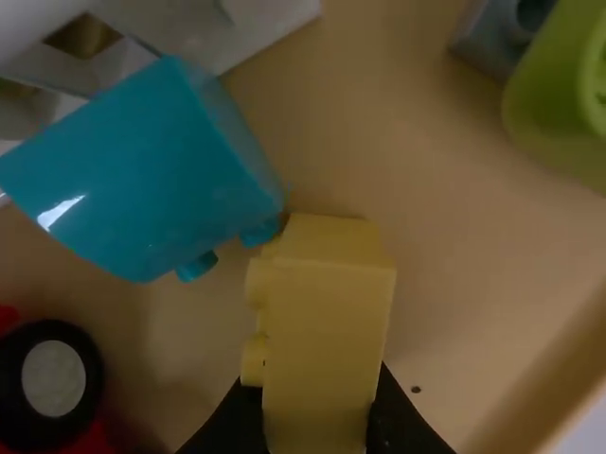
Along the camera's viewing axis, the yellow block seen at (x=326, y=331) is 2.3 inches out.
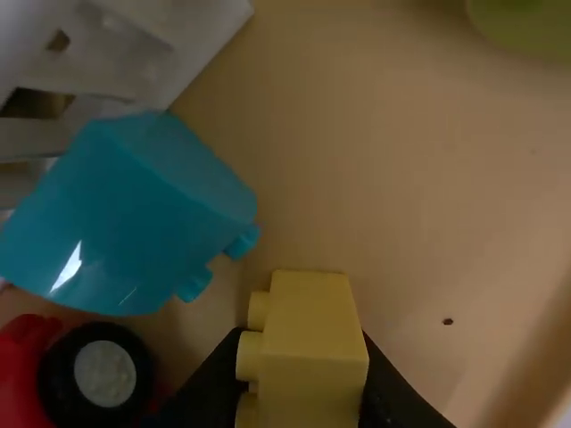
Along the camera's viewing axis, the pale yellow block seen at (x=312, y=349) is 2.5 inches out.
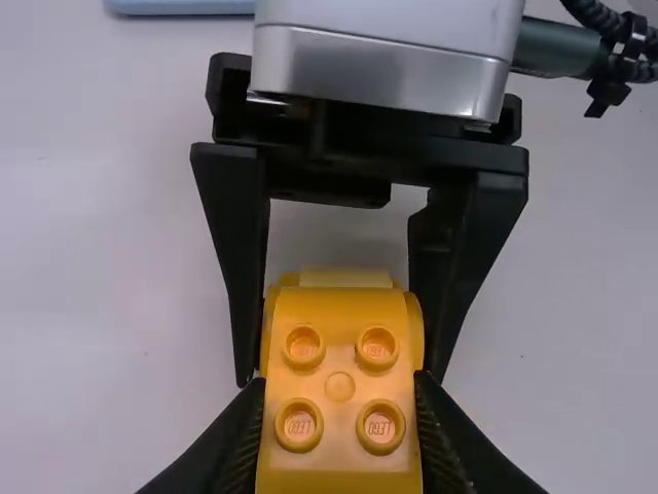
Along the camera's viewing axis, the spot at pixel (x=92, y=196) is 9.0 inches out.
